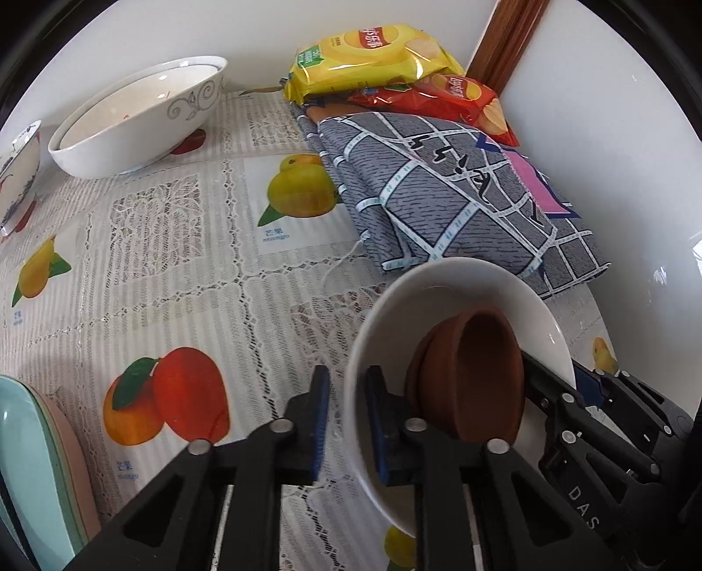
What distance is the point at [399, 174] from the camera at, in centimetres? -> 13.5 centimetres.
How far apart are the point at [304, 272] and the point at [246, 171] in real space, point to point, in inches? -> 4.0 inches.
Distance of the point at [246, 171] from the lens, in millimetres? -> 179 millimetres.
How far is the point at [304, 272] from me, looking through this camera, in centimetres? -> 15.7 centimetres.
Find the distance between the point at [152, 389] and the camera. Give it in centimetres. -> 11.2 centimetres.
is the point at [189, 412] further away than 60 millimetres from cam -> Yep.
